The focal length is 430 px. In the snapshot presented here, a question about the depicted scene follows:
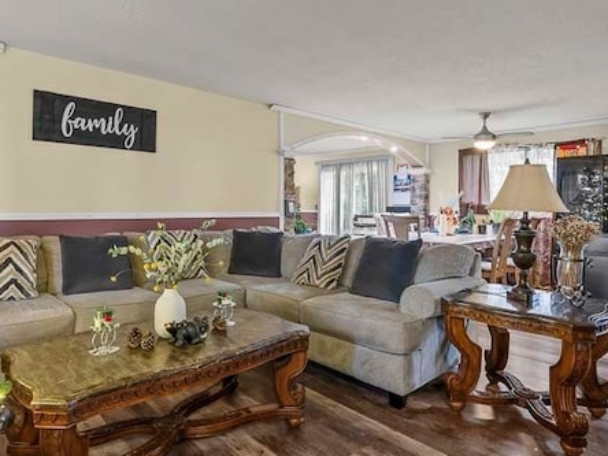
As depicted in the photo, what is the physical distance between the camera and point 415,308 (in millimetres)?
2603

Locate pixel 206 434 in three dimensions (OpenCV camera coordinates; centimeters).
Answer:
(-48, 101, 209)

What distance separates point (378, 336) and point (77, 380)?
164 centimetres

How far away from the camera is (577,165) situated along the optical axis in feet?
17.8

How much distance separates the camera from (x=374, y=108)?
5135 mm

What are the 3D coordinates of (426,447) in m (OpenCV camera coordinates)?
(0.58, 1.05, 2.11)

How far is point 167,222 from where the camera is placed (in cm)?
414

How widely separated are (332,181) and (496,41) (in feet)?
21.7

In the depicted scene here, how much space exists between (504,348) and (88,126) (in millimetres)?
3579

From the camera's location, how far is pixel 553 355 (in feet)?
11.4

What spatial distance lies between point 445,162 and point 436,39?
4.59 metres

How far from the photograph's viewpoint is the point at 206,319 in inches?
86.8

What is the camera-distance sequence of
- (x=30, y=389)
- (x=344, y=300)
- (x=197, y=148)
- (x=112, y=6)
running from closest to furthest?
(x=30, y=389) < (x=112, y=6) < (x=344, y=300) < (x=197, y=148)

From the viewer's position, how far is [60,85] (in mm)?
3399

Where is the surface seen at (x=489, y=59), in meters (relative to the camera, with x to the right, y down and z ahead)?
(1.42, -1.30, 3.46)

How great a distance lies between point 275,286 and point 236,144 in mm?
1913

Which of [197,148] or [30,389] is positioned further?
[197,148]

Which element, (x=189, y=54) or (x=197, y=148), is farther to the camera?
(x=197, y=148)

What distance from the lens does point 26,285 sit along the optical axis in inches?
111

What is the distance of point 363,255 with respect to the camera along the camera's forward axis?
325 cm

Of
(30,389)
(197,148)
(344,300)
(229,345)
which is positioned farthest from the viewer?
(197,148)

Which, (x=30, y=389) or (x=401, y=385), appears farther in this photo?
(x=401, y=385)

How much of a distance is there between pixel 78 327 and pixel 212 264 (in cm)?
149
